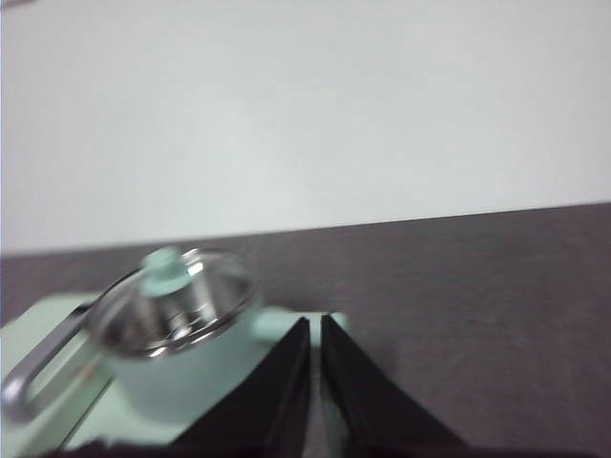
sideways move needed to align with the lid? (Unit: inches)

4.9 in to the left

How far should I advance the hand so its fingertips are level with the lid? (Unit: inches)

~10.3 in

